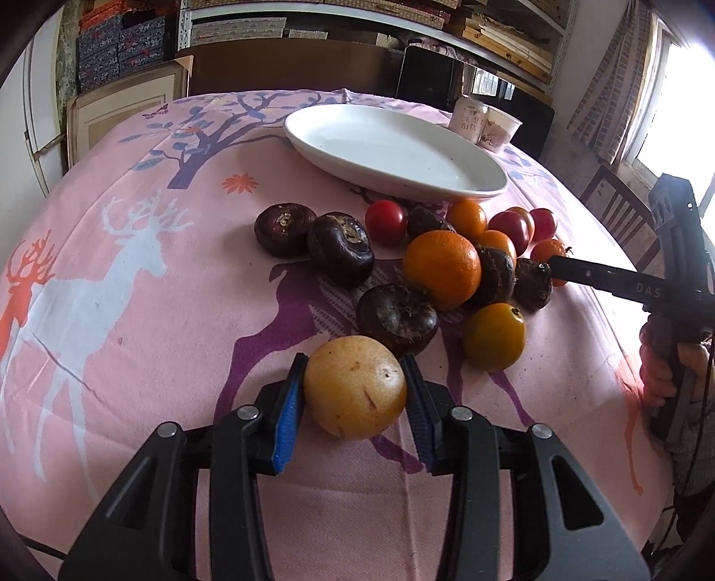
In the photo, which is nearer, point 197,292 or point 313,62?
point 197,292

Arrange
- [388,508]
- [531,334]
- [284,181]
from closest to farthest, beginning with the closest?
[388,508] → [531,334] → [284,181]

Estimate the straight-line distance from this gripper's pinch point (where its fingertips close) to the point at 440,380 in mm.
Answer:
48

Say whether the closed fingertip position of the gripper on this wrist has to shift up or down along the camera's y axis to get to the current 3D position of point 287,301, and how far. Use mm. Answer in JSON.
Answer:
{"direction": "up", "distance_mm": 31}

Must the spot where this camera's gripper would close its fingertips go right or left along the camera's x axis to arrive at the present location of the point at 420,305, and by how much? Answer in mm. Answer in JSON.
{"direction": "right", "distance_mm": 34}

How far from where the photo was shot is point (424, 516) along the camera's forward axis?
8.9 cm

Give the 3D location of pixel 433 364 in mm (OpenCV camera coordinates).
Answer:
(43, 38, 141)

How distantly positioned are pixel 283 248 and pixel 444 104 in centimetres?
123.3

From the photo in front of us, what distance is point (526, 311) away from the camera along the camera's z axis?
180 millimetres

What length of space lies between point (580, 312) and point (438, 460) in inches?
9.10

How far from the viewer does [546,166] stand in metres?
1.22

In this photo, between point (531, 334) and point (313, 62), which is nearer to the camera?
point (531, 334)

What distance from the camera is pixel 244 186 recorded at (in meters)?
0.21

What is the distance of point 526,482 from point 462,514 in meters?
0.03

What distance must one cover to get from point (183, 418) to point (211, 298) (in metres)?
0.07

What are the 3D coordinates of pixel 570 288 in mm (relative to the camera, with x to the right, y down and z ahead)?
(215, -5, 210)

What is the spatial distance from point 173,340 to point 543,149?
73.97 inches

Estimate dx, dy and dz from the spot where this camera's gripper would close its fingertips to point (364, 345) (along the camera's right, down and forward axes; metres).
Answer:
(0.004, -0.015, -0.027)

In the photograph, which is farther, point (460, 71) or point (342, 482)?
point (460, 71)

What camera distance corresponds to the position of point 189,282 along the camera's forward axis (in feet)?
0.47

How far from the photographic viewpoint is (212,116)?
32.2 cm

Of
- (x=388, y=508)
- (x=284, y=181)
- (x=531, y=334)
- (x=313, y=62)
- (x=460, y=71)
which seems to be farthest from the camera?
(x=460, y=71)

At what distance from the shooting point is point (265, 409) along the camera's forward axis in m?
0.08

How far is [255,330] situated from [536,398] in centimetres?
17.1

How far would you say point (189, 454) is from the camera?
0.197 feet

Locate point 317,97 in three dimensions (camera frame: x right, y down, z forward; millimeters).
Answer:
(-69, -380, 428)

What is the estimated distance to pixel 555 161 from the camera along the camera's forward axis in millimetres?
1151
